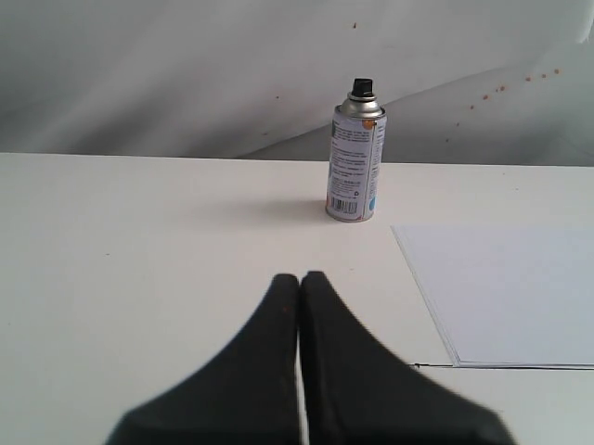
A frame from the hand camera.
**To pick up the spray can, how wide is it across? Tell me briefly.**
The spray can: about 57 mm.

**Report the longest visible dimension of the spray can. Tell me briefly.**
Approximately 164 mm.

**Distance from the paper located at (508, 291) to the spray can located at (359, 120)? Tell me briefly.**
It comes to 225 mm.

